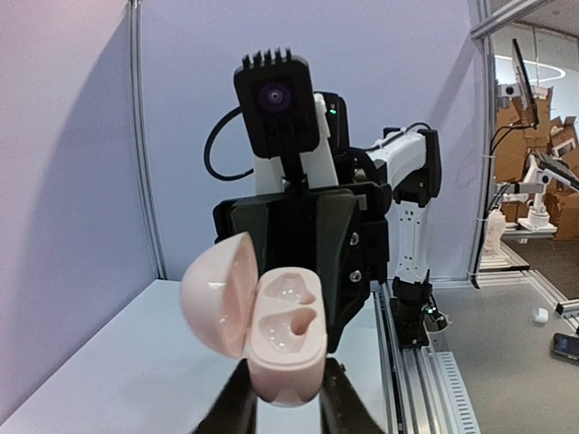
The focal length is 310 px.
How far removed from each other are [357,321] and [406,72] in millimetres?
653

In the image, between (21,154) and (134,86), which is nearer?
(21,154)

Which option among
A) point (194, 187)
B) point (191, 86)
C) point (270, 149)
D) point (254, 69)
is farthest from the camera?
point (194, 187)

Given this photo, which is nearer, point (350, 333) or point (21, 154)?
point (21, 154)

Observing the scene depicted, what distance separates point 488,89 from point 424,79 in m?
0.190

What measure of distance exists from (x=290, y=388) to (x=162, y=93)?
959mm

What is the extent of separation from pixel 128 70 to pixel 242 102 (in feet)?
3.000

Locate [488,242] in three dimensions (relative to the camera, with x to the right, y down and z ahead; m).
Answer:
(0.766, 0.116, 1.002)

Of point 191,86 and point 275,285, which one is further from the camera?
point 191,86

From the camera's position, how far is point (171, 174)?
91.6 cm

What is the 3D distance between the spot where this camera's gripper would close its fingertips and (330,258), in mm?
52

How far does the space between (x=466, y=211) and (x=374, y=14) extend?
1.985ft

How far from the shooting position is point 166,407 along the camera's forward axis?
0.462 metres

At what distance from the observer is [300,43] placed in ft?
2.441

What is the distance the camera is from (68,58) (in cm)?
56.0

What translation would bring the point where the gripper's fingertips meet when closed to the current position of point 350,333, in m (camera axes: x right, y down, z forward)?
(0.148, 0.229, 0.579)

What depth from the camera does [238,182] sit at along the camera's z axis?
34.76 inches

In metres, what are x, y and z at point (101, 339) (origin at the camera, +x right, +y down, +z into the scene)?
(-0.469, 0.322, 0.639)

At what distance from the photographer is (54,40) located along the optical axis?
0.503 m

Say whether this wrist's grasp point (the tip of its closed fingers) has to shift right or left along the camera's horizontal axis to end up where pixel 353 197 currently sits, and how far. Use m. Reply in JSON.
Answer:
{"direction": "right", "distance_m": 0.033}

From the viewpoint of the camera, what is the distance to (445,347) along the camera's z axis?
575 millimetres

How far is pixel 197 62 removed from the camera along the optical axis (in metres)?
0.803

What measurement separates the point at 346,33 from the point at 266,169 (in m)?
0.719

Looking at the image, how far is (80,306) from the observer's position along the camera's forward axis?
63.4cm

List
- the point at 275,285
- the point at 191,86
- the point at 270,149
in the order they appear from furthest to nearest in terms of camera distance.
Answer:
1. the point at 191,86
2. the point at 270,149
3. the point at 275,285

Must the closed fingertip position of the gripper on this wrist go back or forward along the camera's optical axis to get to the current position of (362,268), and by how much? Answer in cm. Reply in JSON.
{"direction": "forward", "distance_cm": 6.9}

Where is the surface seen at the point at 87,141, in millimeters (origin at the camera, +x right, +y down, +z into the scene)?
(-517, -184, 670)
